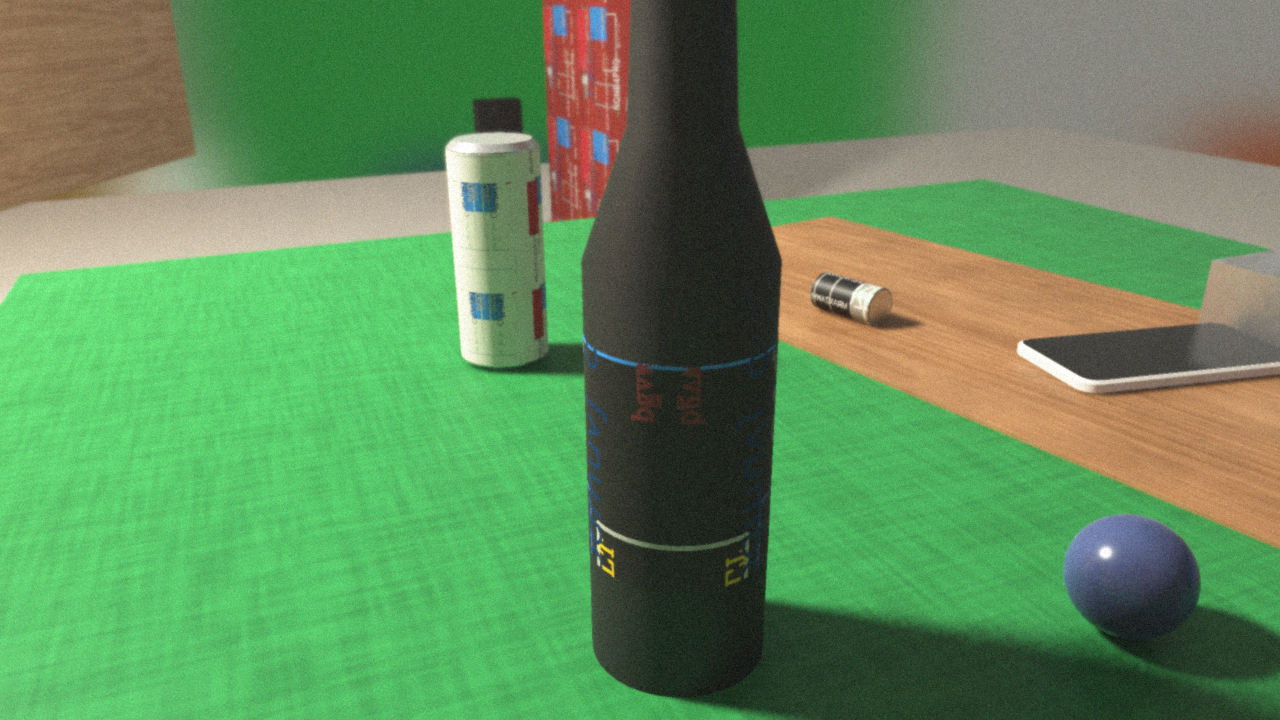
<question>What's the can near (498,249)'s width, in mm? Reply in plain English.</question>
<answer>52 mm, roughly.</answer>
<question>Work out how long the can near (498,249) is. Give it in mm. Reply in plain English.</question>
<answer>137 mm.</answer>
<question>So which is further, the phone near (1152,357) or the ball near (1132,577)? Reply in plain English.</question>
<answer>The phone sits farther back.</answer>
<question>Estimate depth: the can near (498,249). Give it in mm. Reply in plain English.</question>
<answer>Its depth is about 542 mm.</answer>
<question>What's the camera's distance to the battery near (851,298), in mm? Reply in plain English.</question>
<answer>636 mm or so.</answer>
